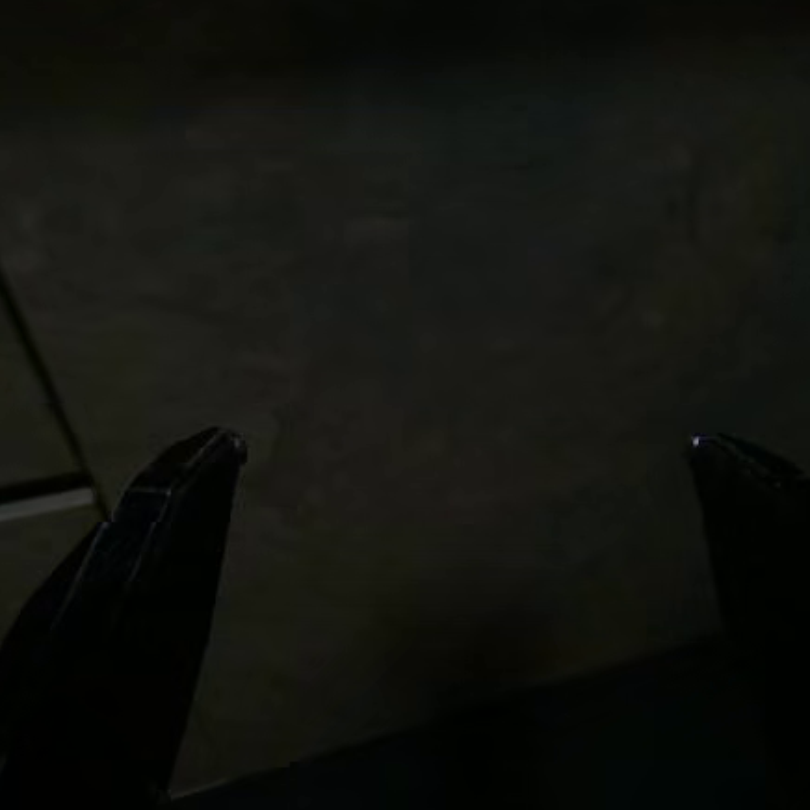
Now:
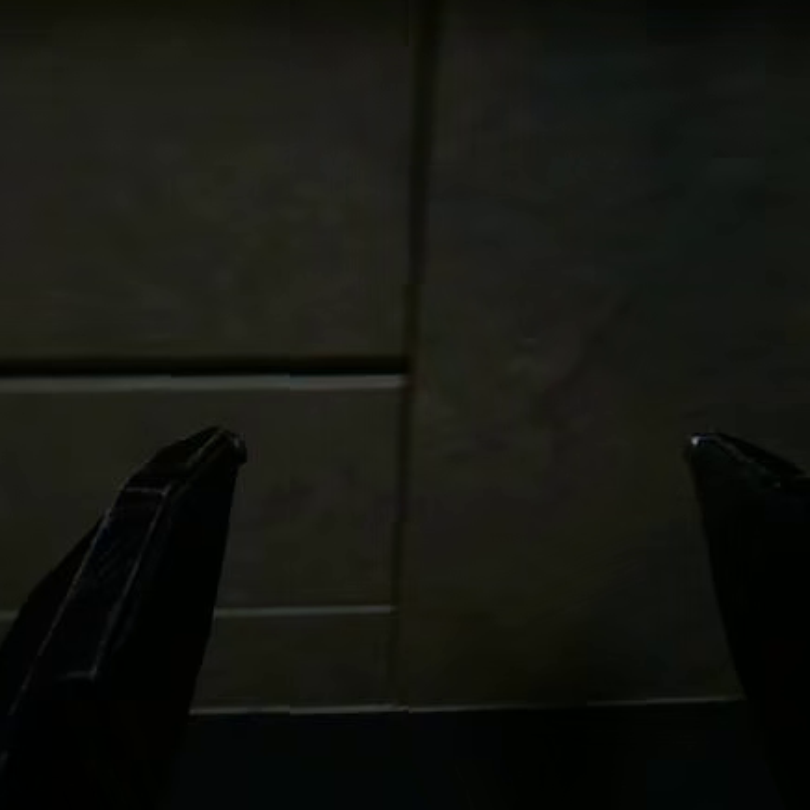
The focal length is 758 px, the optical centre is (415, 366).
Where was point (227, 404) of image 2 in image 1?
out of view
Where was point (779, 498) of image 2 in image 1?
on the gripper
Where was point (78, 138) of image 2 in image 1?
out of view
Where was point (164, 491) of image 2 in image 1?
on the gripper
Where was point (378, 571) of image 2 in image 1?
hidden
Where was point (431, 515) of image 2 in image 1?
hidden
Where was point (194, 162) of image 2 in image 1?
out of view
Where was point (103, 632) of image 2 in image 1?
on the gripper
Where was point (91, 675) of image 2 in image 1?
on the gripper
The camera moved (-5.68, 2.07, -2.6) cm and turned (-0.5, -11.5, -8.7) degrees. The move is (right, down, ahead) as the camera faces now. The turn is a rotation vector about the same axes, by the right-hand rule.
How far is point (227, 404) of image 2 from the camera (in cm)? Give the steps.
Match in image 1: out of view, so can't triangulate
Depth ≈ 32.0 cm
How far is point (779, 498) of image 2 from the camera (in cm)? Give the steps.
Match in image 1: it moves with the camera, so can't triangulate
Depth ≈ 8.4 cm
